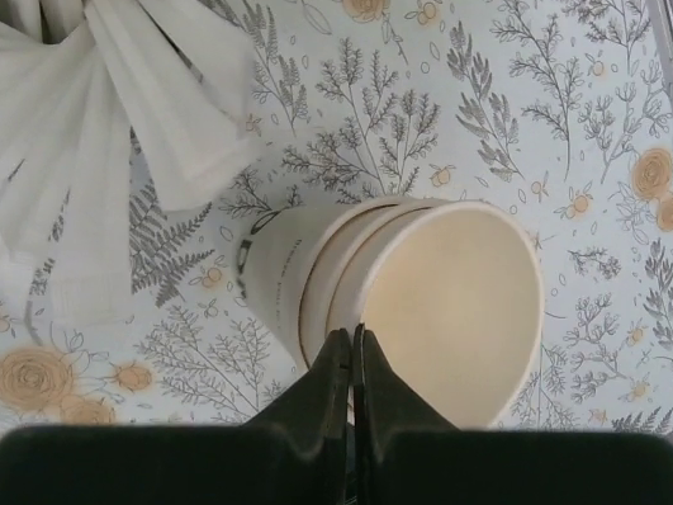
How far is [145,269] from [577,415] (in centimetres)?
36.8

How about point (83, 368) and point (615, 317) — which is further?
point (615, 317)

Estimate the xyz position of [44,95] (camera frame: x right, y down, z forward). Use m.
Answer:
(-0.085, -0.045, 0.150)

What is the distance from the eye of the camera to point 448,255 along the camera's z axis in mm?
195

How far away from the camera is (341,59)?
298 millimetres

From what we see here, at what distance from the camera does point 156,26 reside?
5.67 inches

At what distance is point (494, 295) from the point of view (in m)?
0.191

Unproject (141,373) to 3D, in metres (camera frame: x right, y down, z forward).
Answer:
(-0.123, 0.077, 0.316)

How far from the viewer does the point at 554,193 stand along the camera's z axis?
0.355m

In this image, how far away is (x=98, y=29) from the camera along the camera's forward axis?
171 millimetres

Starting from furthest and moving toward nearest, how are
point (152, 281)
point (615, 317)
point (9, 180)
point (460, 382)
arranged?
1. point (615, 317)
2. point (152, 281)
3. point (460, 382)
4. point (9, 180)

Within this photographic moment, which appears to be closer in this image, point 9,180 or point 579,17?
point 9,180

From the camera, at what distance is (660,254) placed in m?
0.394

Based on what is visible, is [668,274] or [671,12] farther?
[668,274]

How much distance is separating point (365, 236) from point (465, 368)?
74 millimetres

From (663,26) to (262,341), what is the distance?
35.4cm

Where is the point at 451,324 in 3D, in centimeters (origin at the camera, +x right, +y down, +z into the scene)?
(4.8, 3.0, 20.4)

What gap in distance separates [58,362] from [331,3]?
0.871 feet

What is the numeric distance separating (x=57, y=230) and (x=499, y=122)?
0.288m

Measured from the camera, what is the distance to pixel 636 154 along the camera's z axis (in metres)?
0.363

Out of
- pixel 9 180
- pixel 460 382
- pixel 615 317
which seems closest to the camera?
pixel 9 180

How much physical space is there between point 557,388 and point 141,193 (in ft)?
1.147

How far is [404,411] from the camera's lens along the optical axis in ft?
0.275
